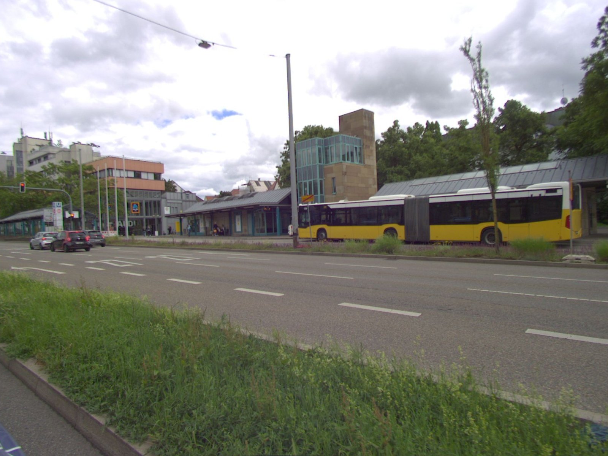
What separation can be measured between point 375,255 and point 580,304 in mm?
10628

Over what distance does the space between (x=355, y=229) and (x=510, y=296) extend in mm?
19242

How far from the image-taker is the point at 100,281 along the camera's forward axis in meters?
9.33

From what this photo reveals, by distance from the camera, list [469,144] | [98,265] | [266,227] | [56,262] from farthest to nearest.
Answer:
[469,144] → [266,227] → [56,262] → [98,265]

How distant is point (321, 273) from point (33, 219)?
2215 inches

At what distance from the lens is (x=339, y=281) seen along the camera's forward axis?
9.17 metres

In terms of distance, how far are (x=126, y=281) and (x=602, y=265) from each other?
13.8 meters

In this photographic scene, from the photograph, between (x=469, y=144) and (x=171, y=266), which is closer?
(x=171, y=266)

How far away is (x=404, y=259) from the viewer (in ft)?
48.6

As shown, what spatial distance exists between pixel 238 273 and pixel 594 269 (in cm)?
991

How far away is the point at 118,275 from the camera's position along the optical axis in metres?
10.5

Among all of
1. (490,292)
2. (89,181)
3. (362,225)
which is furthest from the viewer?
(89,181)

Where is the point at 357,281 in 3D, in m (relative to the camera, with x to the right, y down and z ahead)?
(1.26, 1.25, 9.20)

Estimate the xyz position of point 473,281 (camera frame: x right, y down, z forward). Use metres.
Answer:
(3.98, 1.22, 9.20)

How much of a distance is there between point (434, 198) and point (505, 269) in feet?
37.2

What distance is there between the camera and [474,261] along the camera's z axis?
13.9 metres

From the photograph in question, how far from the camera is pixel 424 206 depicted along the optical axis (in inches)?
900

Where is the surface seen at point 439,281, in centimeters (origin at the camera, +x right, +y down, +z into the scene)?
(320, 123, 919)

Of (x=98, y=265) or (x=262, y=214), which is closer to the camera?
(x=98, y=265)

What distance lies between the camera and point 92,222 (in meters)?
65.2

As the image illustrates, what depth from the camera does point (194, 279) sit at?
9684 millimetres

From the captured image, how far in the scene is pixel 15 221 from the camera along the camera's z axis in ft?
182

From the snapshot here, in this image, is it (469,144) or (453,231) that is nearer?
(453,231)
